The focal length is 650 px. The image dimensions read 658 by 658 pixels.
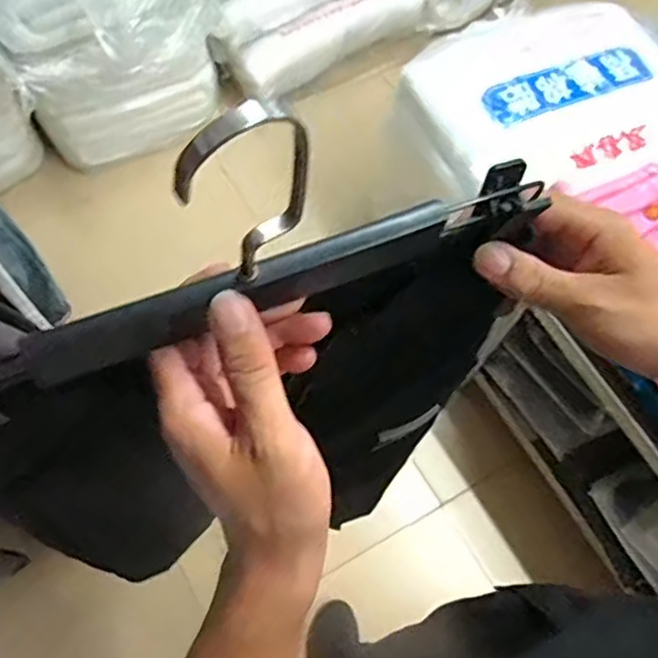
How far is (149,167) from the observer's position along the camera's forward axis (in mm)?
1972

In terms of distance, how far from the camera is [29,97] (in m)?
1.506

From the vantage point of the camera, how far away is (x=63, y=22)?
1474mm

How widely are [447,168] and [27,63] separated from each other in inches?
38.62

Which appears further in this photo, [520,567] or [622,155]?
[520,567]

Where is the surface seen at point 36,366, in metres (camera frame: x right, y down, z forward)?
(-0.124, 0.016, 0.270)

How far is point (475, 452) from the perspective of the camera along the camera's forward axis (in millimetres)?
1574

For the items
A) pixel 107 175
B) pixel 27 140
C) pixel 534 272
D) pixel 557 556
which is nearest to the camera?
pixel 534 272

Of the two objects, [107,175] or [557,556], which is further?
[107,175]

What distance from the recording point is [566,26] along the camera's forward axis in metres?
1.537

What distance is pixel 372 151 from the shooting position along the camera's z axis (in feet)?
7.829

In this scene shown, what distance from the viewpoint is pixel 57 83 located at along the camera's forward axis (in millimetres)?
1571

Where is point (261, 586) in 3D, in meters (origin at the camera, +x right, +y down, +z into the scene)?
(-0.030, 0.115, 0.282)

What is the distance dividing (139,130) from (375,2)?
798 mm

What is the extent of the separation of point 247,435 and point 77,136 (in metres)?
1.746

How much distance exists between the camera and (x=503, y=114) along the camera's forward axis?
137.0 cm

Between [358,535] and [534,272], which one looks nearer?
[534,272]

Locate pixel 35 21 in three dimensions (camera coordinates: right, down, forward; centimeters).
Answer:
(-64.7, -67.4, 145.3)

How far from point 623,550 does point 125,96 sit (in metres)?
1.614

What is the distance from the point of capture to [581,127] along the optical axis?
1370 mm

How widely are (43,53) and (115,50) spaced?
200mm

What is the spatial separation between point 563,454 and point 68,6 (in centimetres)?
145.3

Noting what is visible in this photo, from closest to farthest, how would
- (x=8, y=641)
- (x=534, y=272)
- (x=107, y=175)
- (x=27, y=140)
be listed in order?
(x=534, y=272), (x=8, y=641), (x=27, y=140), (x=107, y=175)
